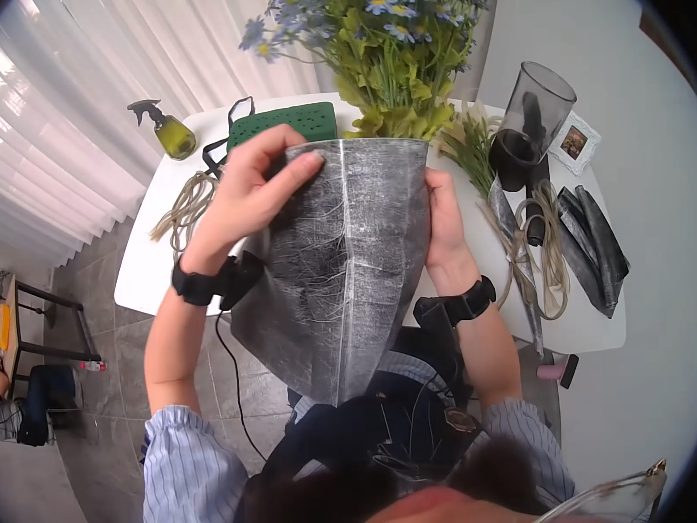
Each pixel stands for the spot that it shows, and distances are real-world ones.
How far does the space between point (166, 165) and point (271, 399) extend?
991 millimetres

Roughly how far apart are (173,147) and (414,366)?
763mm

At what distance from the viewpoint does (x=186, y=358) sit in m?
0.239

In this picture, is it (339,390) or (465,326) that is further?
(465,326)

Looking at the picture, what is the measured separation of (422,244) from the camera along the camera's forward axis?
0.783ft

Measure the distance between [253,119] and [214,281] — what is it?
0.420m

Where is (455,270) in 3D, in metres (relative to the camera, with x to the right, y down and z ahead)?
(0.113, 0.009, 0.266)

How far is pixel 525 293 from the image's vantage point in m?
0.362

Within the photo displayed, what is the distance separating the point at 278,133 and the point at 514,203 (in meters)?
0.461

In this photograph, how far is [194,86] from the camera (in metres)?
0.883

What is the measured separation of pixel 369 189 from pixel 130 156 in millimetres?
1424

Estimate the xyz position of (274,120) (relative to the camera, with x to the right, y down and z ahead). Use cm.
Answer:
(-14.6, -29.4, 48.4)

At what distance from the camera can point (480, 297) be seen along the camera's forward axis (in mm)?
273

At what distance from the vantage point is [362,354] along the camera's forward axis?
25.8 cm

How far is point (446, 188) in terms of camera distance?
0.224 meters

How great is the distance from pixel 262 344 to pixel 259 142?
26.4cm

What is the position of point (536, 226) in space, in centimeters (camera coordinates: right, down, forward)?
(34.5, -6.5, 39.7)

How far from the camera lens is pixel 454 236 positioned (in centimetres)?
23.9

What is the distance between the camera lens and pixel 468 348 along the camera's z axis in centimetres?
29.7
